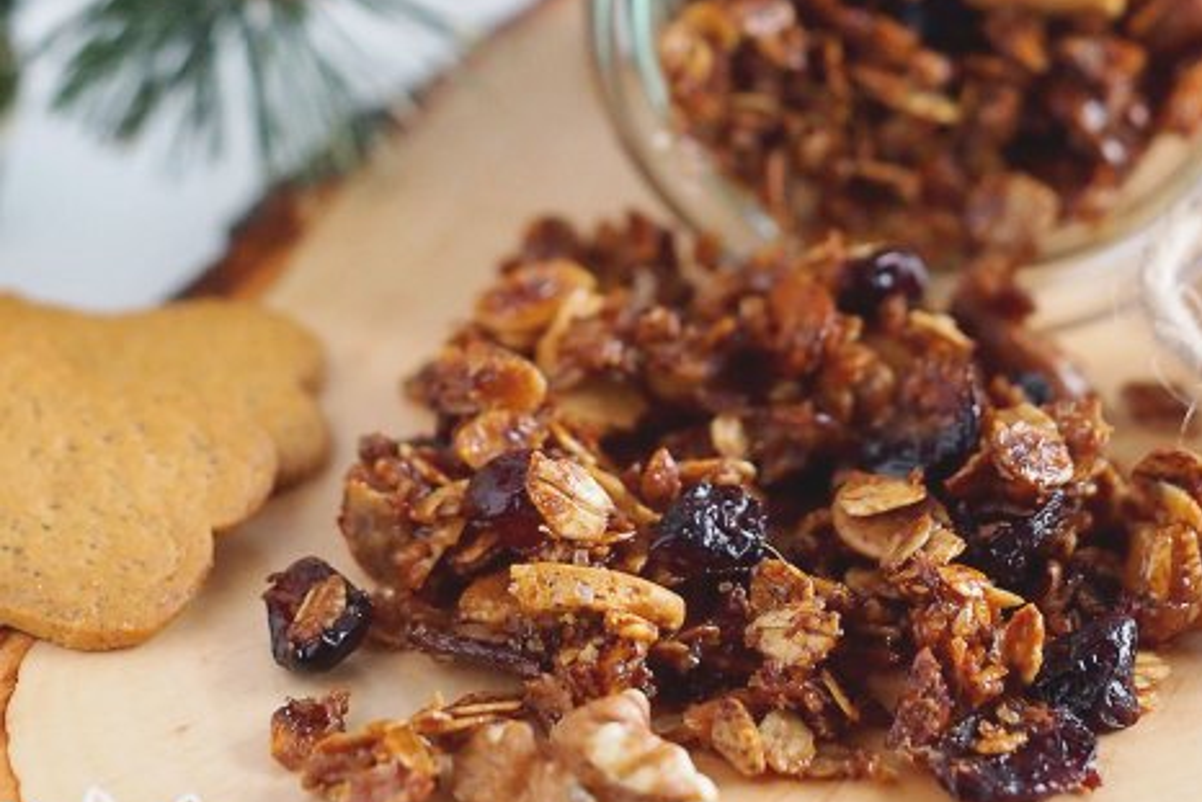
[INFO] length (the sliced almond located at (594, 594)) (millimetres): 21
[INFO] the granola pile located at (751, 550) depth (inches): 16.5
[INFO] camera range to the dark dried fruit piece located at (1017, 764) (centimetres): 40.3
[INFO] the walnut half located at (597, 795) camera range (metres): 0.391
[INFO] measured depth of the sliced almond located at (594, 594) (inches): 16.1
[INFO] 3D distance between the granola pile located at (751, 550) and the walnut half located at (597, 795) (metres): 0.043
